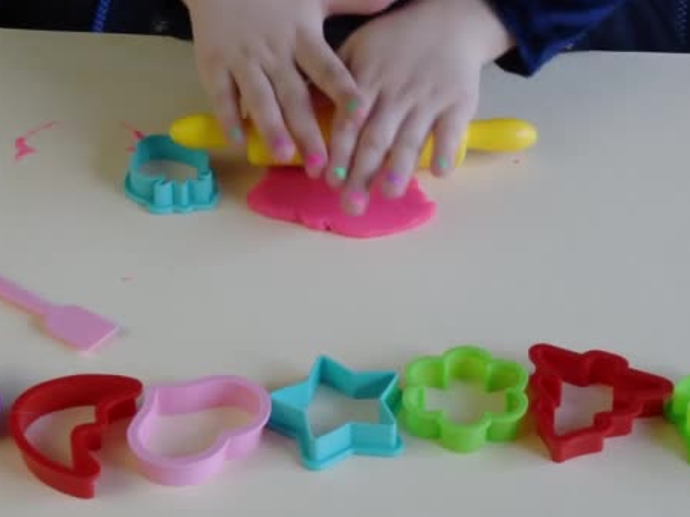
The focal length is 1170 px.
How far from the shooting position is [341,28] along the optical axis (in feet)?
2.60

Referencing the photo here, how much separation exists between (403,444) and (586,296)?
0.13 metres

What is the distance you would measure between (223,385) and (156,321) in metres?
0.06

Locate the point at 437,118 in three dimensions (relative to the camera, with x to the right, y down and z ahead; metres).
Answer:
(0.05, -0.08, 0.64)

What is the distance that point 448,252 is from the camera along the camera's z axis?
23.4 inches

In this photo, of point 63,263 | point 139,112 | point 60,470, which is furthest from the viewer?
point 139,112

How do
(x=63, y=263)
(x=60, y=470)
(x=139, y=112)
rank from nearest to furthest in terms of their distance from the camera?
(x=60, y=470)
(x=63, y=263)
(x=139, y=112)

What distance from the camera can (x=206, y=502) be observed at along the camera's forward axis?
46 cm

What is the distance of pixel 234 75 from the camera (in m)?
0.66

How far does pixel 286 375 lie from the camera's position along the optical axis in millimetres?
520

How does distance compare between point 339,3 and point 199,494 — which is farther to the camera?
point 339,3

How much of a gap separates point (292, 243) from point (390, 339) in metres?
0.09

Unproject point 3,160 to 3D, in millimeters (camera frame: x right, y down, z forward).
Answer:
(-192, -55, 664)

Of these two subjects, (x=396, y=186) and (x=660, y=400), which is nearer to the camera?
(x=660, y=400)

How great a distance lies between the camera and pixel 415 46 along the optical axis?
670mm

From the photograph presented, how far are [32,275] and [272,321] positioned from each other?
4.9 inches

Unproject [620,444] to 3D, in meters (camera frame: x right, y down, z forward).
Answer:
(0.12, 0.08, 0.49)

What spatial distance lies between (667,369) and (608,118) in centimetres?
23

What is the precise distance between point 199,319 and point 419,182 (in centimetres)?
16

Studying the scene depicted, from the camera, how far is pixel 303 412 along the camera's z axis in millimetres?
488

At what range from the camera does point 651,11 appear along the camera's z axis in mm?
970

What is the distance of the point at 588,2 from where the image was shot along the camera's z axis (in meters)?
0.74
